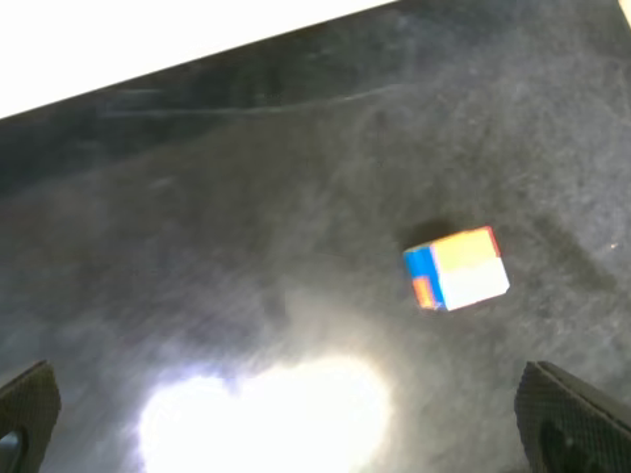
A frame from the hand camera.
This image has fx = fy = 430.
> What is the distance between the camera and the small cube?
About 13.2 in
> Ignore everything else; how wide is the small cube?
About 2.7 in
